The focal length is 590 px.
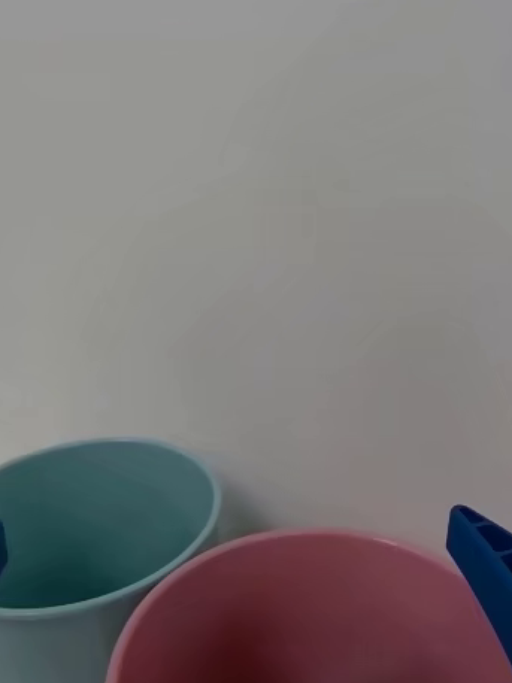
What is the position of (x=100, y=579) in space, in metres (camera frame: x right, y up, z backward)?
(-0.110, -0.169, -0.405)

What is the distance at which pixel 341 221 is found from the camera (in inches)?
10.91

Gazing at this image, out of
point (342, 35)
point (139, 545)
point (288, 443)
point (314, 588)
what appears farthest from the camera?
point (139, 545)

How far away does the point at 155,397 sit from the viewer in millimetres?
422

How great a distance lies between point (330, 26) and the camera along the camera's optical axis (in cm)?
25.5

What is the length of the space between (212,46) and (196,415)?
8.69 inches

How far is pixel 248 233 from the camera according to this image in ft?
1.045

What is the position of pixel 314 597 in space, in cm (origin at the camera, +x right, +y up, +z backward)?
(2.9, -12.8, -29.1)

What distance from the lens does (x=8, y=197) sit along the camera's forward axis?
0.500m

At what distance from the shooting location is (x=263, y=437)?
1.161 ft

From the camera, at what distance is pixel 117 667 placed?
217mm

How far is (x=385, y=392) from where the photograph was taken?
0.286 metres

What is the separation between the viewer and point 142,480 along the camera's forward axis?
39.2cm

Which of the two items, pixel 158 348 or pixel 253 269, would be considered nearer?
pixel 253 269

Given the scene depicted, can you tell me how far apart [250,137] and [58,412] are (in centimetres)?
34.8

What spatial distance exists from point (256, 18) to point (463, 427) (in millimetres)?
211

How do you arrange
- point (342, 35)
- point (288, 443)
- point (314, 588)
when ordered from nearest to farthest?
point (342, 35), point (314, 588), point (288, 443)

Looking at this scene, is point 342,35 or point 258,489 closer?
point 342,35

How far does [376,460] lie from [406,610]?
7.2 centimetres

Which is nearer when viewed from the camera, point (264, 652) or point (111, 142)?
point (264, 652)

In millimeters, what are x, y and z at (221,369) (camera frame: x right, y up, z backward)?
(-21, -17, -364)

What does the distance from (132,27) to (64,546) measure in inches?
13.13

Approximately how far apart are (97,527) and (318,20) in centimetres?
33.4
